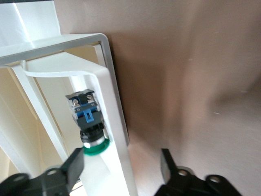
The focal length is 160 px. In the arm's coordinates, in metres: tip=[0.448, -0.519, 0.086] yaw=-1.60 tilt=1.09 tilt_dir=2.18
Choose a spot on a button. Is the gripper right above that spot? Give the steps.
Button: at (89, 120)
Spot straight below the gripper: (182, 123)
Offset right in the image: about -0.055 m
Offset up in the image: about 0.018 m
Image right, in the arm's axes = (cos(yaw), sin(yaw)) = (cos(-1.60), sin(-1.60)) = (-0.029, -1.000)
Image up, in the arm's axes = (-sin(yaw), cos(yaw)) = (1.000, -0.029)
Move = offset right * image right + offset up * image up = -0.055 * (-0.029, -1.000) + 0.018 * (1.000, -0.029) = (0.020, 0.054) m
New position = tip + move = (0.448, -0.519) + (0.020, 0.054) = (0.468, -0.465) m
Distance to move = sqrt(0.020^2 + 0.054^2) = 0.058 m
Lined up (within 0.02 m)? 0.058 >= 0.02, so no
